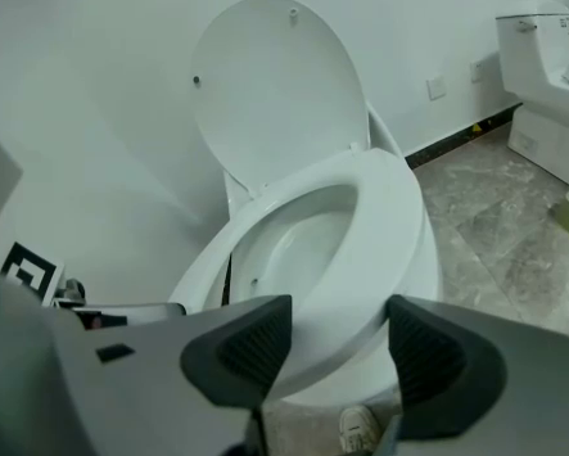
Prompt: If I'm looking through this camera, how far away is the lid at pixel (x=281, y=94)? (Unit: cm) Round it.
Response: 34 cm.

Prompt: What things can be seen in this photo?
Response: A white toilet with its lid up, part of another white toilet, a gripper, a black and white square marker, a shoe, white walls with wall plates, and a grey tiled floor.

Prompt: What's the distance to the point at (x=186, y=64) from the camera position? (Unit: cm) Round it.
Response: 53 cm.

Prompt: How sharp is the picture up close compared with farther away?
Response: Blurry up close, clearer farther away

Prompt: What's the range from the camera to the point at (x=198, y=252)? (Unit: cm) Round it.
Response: 95 cm.

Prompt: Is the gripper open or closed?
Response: The gripper is open, with a gap between its two black fingertips.

